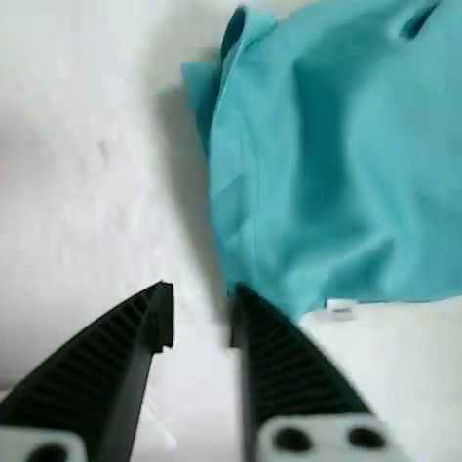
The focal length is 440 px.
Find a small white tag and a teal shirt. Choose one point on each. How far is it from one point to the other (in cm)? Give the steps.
Small white tag: at (339, 309), depth ≈ 22.6 cm
Teal shirt: at (353, 116), depth ≈ 19.4 cm
Difference in the image plane ≈ 9.1 cm
Depth difference = 22.6 − 19.4 = 3.2 cm
Total distance = √(difference in the image plane² + depth difference²) = √(9.1² + 3.2²) = 9.6 cm
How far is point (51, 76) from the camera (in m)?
0.199
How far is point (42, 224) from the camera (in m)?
0.220
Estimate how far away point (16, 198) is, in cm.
21.7
